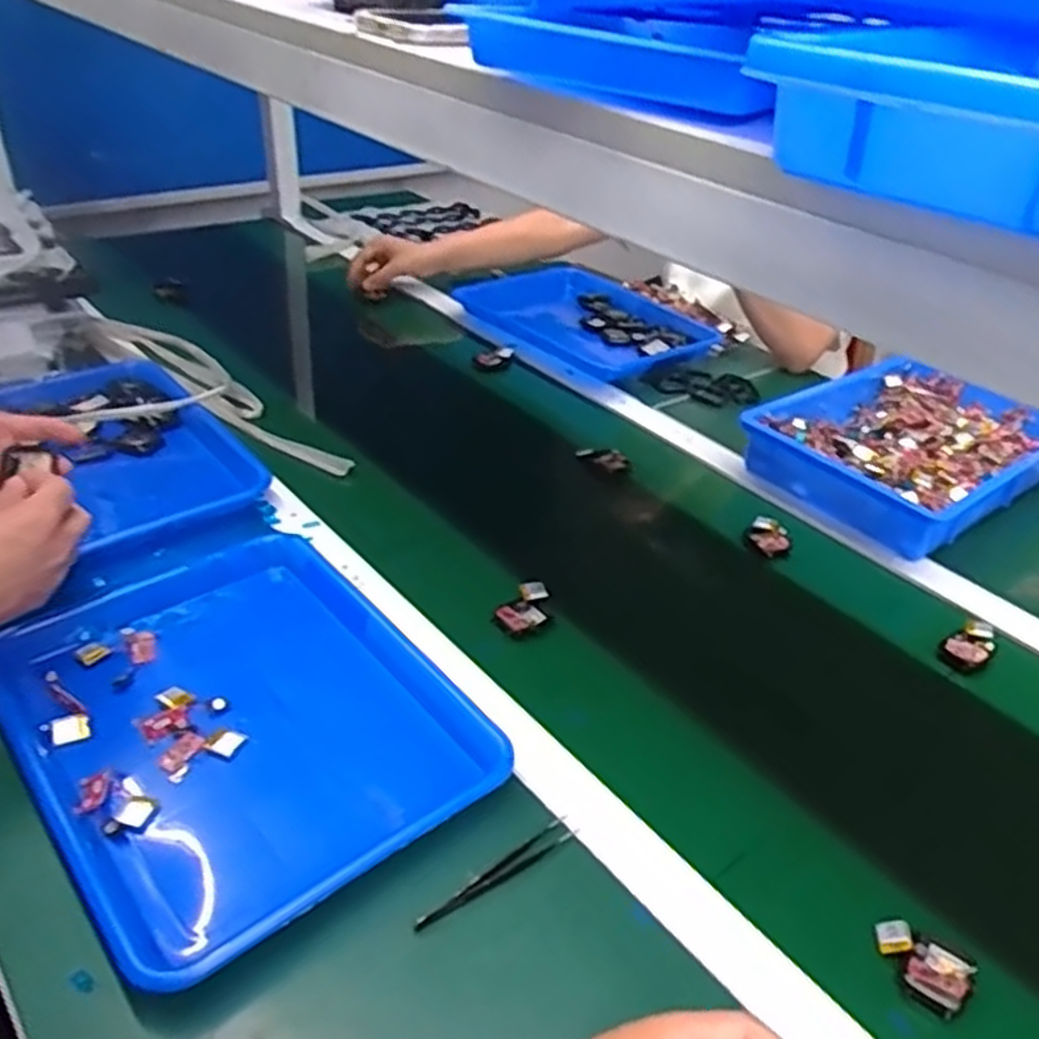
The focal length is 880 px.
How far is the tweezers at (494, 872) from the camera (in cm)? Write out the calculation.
Edge pixels: (415, 932), (567, 826)
Physical size across the line of sight ≈ 11.5 cm
Size in the image = √((567 - 415)² + (932 - 826)²) = 185 px
Distance from the camera = focal length · physical size / size in the image = 880 · 11.5 / 185 = 54.7 cm
